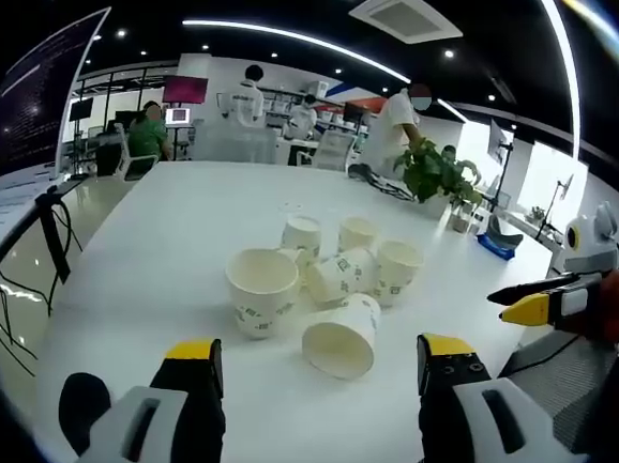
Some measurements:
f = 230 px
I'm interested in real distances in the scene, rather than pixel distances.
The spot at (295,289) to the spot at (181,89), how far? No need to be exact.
298 cm
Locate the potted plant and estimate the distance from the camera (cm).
(436,176), 73 cm
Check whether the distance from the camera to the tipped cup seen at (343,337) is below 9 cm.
no
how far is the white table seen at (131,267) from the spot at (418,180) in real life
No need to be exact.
92 cm
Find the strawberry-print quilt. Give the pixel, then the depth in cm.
not in the image
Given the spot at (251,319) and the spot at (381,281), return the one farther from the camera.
the spot at (381,281)
